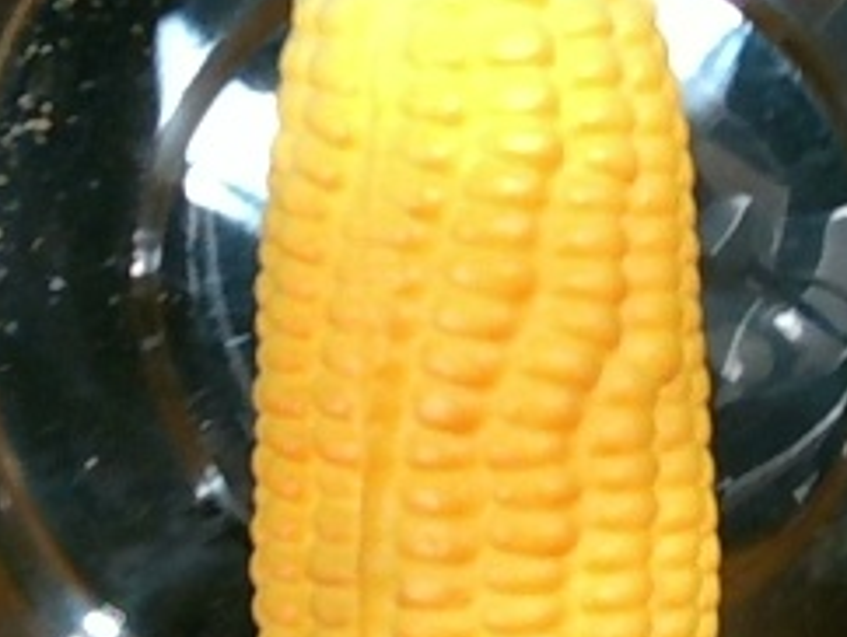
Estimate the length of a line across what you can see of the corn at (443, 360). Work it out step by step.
Actual size ≈ 4.3 cm
Edges: (260, 360), (701, 360)
Size in pixels = 701 - 260 = 441 px
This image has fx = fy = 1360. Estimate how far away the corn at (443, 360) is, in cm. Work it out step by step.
Depth = focal length × actual size / size in pixels = 1360 × 4.3 / 441 = 13.3 cm
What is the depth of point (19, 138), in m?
0.213
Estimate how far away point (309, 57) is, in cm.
12.7
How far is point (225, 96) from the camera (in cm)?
22.1
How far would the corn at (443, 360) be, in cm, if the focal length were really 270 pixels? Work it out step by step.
Depth = focal length × actual size / size in pixels = 270 × 4.3 / 441 = 2.6 cm
